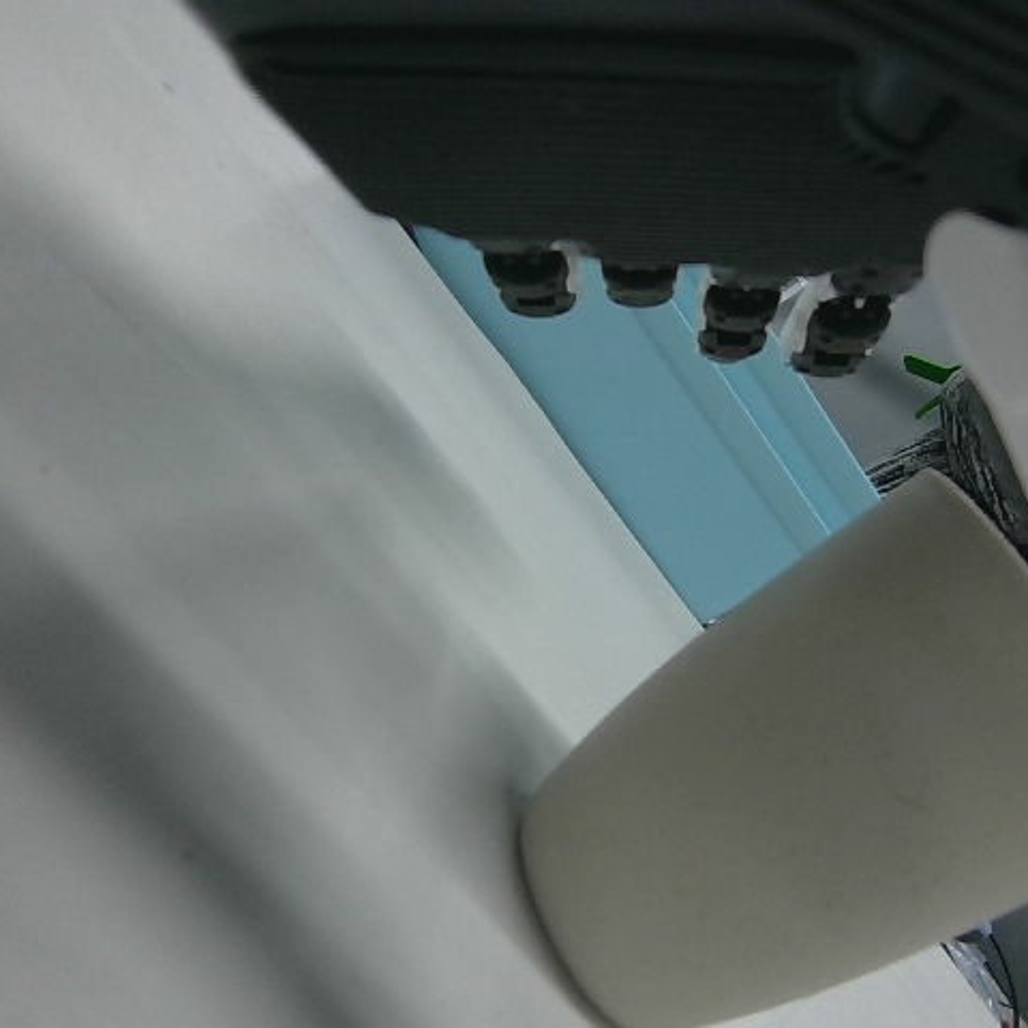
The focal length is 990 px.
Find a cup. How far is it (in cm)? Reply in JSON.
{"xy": [832, 799], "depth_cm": 16.0}
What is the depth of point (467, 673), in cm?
22.5
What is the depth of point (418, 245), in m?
0.485
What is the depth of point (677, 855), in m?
0.169
